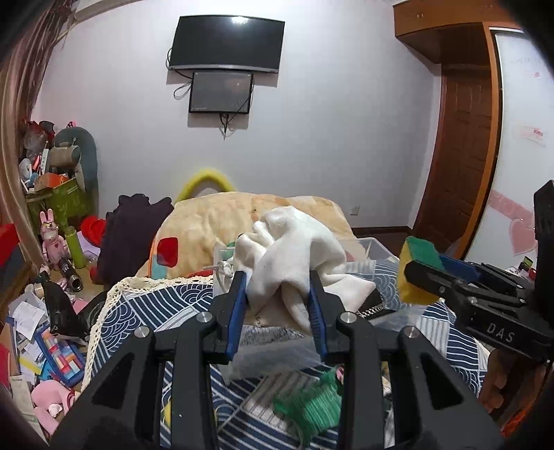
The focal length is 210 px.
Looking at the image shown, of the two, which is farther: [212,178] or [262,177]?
[262,177]

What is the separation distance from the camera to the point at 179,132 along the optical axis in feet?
4.028

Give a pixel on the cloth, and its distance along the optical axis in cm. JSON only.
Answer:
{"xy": [295, 255], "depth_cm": 10.6}

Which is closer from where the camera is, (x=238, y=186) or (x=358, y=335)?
(x=358, y=335)

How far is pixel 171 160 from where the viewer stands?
1296mm

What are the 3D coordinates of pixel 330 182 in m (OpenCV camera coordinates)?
(0.433, -0.340, 1.689)

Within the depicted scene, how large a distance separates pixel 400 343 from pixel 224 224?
632mm

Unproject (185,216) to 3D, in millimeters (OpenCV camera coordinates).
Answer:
(-307, -26, 660)

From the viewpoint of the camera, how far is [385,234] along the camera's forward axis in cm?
208.9

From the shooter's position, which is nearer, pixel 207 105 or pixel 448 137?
pixel 207 105

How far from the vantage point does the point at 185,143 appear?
1.273 m

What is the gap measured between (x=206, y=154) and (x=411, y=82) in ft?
6.560

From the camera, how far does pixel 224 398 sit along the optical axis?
157mm

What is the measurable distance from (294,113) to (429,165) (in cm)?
159.1

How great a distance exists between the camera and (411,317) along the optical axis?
0.201 m

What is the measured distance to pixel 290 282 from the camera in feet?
0.327

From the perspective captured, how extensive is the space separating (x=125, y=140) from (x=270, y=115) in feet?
3.429

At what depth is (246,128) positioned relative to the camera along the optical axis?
1339 mm
